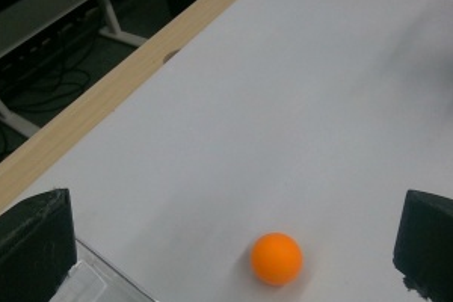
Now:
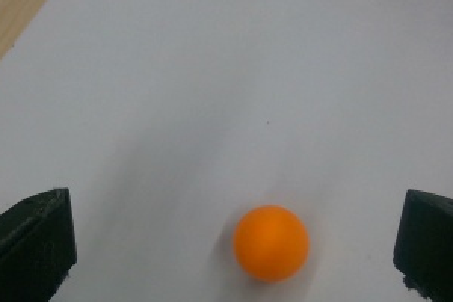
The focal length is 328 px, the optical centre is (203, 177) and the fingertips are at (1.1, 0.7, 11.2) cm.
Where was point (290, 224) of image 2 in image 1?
[290, 244]
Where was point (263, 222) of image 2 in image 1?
[270, 242]
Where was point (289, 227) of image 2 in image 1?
[289, 246]
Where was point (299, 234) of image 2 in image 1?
[296, 252]
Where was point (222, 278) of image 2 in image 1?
[239, 283]
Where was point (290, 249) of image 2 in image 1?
[288, 260]
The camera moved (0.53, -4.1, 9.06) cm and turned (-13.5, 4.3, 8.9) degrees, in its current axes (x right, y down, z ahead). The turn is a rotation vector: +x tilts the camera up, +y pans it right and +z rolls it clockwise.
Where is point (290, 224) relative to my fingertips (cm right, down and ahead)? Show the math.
In image 1: (290, 244)
Lens distortion: small
Without the rotation = (290, 244) rotated by (13.5, -4.3, -8.9) degrees = (266, 154)
Disparity in y = 154 - 224 = -70 px
Pixels from centre = 154 - 177 = -23 px
Depth = (focal length * move down - pixels from centre * move ahead) / disparity = (328 * (-4.1) - (-23) * 9.06) / (-70) = (-1344.8 - (-208.38)) / (-70) = -1136.42 / (-70) = 16.2 cm
Right of the camera = (x - centre x) * depth / focal length = (290 - 203) * 16.2 / 328 = 4.3 cm
Down from the camera = (y - centre y) * depth / focal length = (224 - 177) * 16.2 / 328 = 2.3 cm
From the fingertips = (right, down, depth) - fingertips = (4.3, 2.3, 16.2) - (1.1, 0.7, 11.2) = (3.2, 1.6, 5.0) cm
Would the fingertips close on that exact spot? no
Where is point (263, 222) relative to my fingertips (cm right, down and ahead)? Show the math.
In image 1: (270, 242)
Lens distortion: small
Without the rotation = (270, 242) rotated by (13.5, -4.3, -8.9) degrees = (247, 155)
Disparity in y = 155 - 222 = -67 px
Pixels from centre = 155 - 177 = -22 px
Depth = (focal length * move down - pixels from centre * move ahead) / disparity = (328 * (-4.1) - (-22) * 9.06) / (-67) = (-1344.8 - (-199.32)) / (-67) = -1145.48 / (-67) = 17.1 cm
Right of the camera = (x - centre x) * depth / focal length = (263 - 203) * 17.1 / 328 = 3.1 cm
Down from the camera = (y - centre y) * depth / focal length = (222 - 177) * 17.1 / 328 = 2.3 cm
From the fingertips = (right, down, depth) - fingertips = (3.1, 2.3, 17.1) - (1.1, 0.7, 11.2) = (2.0, 1.6, 5.9) cm
Would the fingertips close on that exact spot? no
